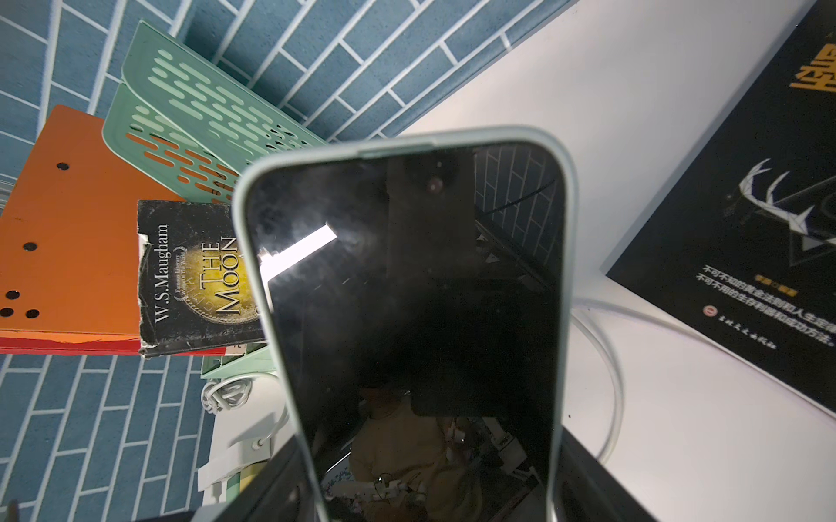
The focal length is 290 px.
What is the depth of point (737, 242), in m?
0.185
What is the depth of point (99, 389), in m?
0.537
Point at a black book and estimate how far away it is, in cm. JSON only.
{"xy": [198, 310], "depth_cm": 31.4}
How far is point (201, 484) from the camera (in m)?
0.457
